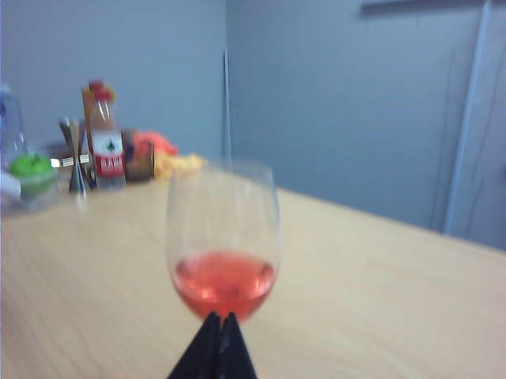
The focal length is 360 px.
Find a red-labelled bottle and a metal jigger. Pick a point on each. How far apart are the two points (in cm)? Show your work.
Red-labelled bottle: at (106, 133), depth ≈ 92.7 cm
Metal jigger: at (73, 129), depth ≈ 91.0 cm
Gap across the image ≈ 7.7 cm
Depth gap = 92.7 - 91.0 = 1.7 cm
Distance = √(gap across the image² + depth gap²) = √(7.7² + 1.7²) = 7.9 cm
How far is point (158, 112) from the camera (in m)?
2.288
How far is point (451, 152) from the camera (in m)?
1.698
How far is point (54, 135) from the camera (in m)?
1.892
